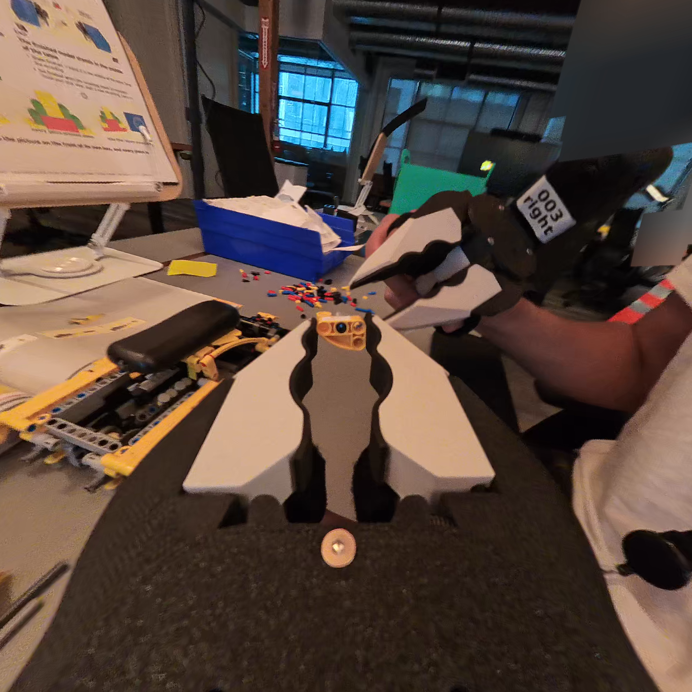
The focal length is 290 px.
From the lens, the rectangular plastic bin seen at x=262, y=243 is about 0.58 m away.
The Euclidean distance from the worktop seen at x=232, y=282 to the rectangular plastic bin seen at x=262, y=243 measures 0.11 m.
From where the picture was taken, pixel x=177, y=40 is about 3.72 m away.
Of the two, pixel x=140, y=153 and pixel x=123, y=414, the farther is pixel x=140, y=153.
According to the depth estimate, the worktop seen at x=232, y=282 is 0.53 m from the camera.
